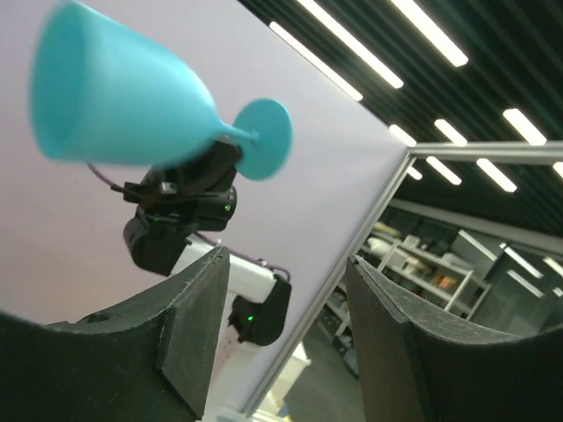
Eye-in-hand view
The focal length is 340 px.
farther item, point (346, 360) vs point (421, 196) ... point (421, 196)
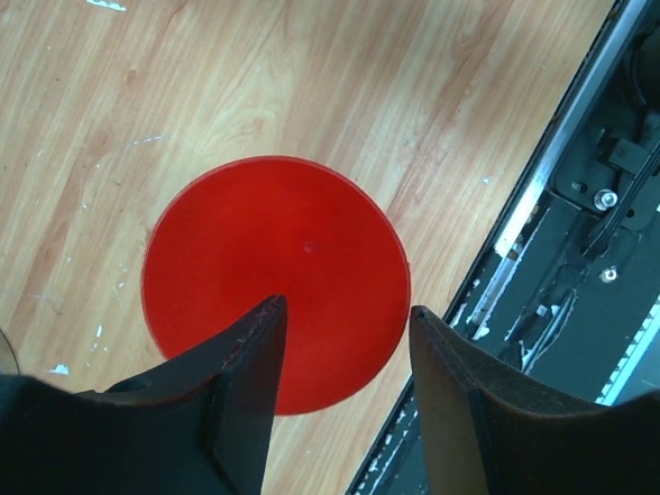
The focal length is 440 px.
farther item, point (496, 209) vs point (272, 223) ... point (496, 209)
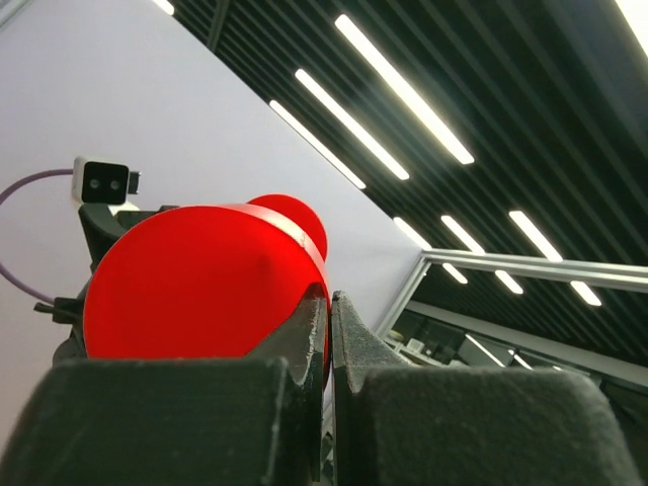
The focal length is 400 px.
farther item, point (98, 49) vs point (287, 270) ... point (98, 49)
